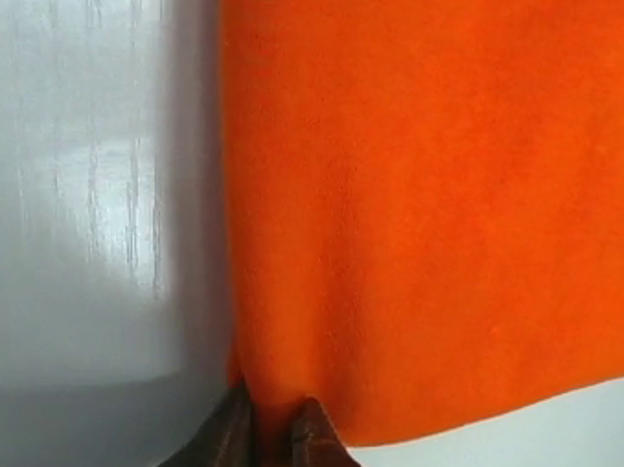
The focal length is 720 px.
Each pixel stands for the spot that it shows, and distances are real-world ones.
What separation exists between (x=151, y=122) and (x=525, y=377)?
0.131 m

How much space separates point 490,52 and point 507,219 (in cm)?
4.1

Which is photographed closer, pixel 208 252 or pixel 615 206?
pixel 208 252

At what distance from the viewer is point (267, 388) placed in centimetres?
15.1

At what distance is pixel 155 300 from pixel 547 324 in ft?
0.384

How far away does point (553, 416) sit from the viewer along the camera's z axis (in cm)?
22.5

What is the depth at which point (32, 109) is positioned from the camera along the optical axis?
4.47 inches

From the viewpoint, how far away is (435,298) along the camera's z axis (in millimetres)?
170

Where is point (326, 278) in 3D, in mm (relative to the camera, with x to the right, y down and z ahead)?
(2, 9, 149)

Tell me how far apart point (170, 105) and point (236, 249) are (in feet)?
0.095

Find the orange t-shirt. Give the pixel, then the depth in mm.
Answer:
(505, 149), 167 mm

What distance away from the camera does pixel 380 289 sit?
0.158 meters

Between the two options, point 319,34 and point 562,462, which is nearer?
point 319,34

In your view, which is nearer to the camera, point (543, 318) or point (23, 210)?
point (23, 210)

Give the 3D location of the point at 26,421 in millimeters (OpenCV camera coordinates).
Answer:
(-52, 34, 127)

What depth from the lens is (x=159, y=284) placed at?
0.135m

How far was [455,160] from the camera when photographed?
0.158 m

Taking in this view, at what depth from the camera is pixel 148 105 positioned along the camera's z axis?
0.407ft
